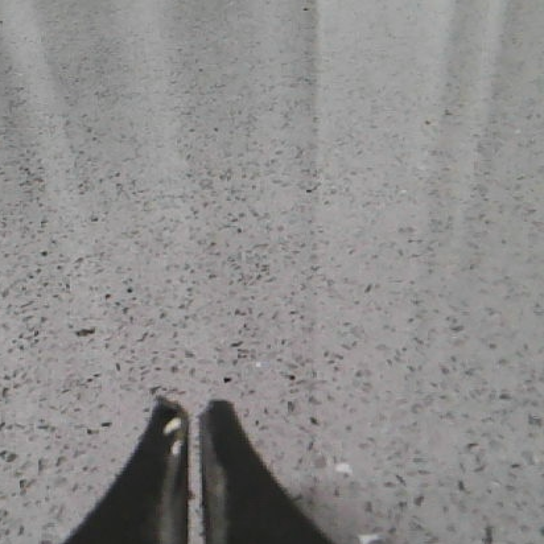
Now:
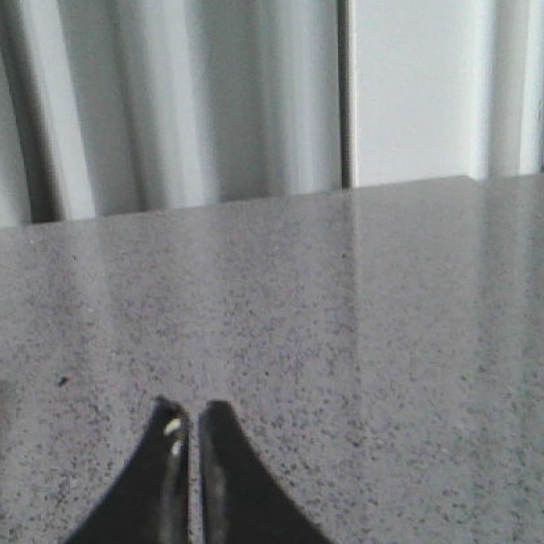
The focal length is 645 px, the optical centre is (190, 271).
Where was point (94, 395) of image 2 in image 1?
[25, 158]
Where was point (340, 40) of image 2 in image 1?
out of view
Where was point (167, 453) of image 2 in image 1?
on the gripper
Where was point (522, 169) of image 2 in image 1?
out of view
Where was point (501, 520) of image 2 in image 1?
[456, 251]
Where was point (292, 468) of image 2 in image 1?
[239, 215]
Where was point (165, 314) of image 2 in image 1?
[105, 76]
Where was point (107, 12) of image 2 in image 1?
out of view
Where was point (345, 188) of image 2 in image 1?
out of view
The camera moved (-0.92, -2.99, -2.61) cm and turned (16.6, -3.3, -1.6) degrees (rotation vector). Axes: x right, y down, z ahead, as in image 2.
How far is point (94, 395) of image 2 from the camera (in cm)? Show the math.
In image 1: (25, 158)
Lens distortion: small
Without the rotation = (25, 158) rotated by (-16.6, 3.3, 1.6) degrees = (66, 343)
Disparity in y = 343 - 395 = -52 px
Pixels from centre = 343 - 271 = 72 px
Depth = (focal length × move down - pixels from centre × move ahead) / disparity = (645 × (-2.99) - 72 × (-2.61)) / (-52) = (-1928.55 - (-187.92)) / (-52) = -1740.63 / (-52) = 33.5 cm
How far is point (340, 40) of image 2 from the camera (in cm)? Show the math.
In image 1: out of view, so can't triangulate
Estimated depth ≈ 63.7 cm
